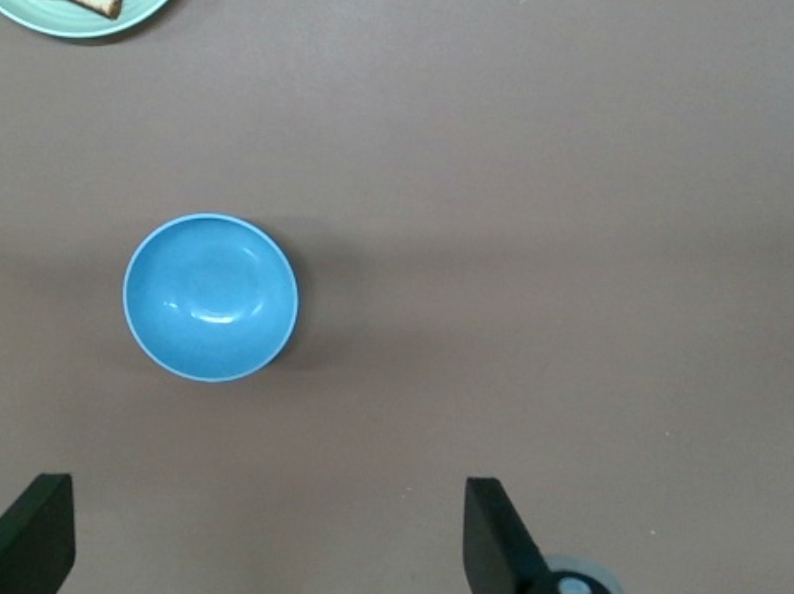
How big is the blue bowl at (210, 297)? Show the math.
Actual span ~ 14.0 cm
Edges: (123, 297), (299, 297)
Span in pixels = 299 - 123 = 176 px
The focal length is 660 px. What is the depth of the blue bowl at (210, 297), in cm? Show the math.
Distance from the camera = focal length * actual span / span in pixels = 660 * 14.0 / 176 = 52.5 cm
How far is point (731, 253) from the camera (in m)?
0.55
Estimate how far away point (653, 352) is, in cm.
57.3
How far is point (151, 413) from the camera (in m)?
0.59
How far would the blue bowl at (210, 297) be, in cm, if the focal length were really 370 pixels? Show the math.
Distance from the camera = focal length * actual span / span in pixels = 370 * 14.0 / 176 = 29.4 cm
